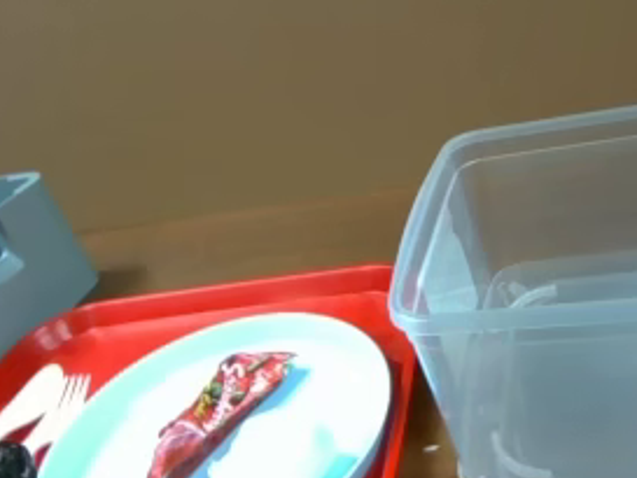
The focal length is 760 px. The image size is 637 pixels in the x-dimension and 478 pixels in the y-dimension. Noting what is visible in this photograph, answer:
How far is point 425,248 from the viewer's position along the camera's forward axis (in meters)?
0.336

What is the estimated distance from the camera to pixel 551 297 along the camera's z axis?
42.8 centimetres

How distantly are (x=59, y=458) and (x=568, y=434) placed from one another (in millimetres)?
267

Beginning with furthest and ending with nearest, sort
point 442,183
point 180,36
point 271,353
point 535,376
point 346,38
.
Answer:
1. point 180,36
2. point 346,38
3. point 271,353
4. point 442,183
5. point 535,376

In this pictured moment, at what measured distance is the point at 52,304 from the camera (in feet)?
1.956

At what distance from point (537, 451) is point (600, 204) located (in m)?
0.167

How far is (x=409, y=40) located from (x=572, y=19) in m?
0.124

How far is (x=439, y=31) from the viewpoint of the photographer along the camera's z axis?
0.565 metres

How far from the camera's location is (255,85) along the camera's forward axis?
0.633 meters

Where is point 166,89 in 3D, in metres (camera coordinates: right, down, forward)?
(-0.127, -0.128, 0.661)

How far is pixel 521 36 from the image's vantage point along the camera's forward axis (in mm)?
548

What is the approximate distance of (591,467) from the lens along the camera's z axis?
29.7cm

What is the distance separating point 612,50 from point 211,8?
315mm

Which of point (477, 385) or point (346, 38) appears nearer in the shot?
point (477, 385)

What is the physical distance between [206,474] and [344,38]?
34.9cm

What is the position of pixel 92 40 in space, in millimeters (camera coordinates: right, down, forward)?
(-189, -169, 656)

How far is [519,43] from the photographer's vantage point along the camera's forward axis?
0.552m

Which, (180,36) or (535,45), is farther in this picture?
(180,36)

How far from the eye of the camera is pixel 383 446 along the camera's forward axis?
367 millimetres

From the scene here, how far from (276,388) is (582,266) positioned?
0.622 feet

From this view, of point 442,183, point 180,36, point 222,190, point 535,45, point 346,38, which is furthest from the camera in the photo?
point 222,190

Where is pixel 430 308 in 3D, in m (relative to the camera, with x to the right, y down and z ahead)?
(0.047, 0.029, 0.314)

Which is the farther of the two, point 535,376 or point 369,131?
point 369,131
